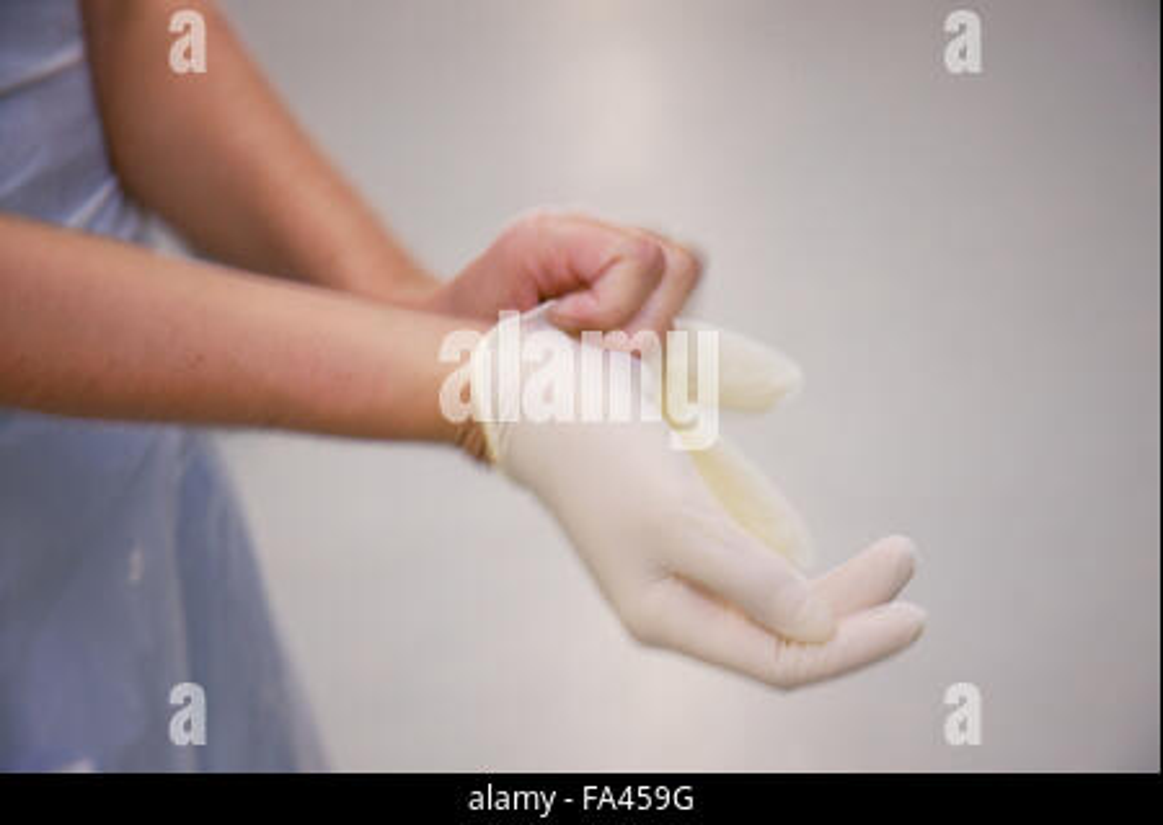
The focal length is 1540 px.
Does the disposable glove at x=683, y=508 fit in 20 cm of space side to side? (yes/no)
Yes.
